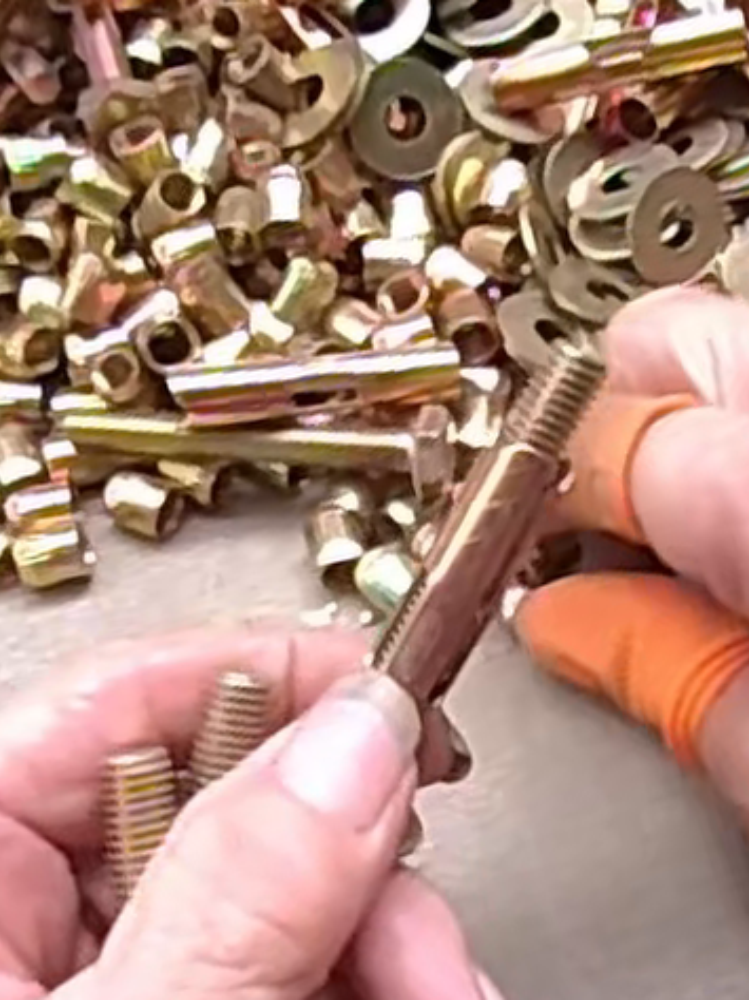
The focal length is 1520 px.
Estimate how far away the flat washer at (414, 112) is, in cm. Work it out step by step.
Opposite edges: (440, 71), (366, 168)
Real size ≈ 2.2 cm
Apparent size = √((440 - 366)² + (168 - 71)²) = 122 px
Depth = focal length × real size / apparent size = 1520 × 2.2 / 122 = 27.4 cm
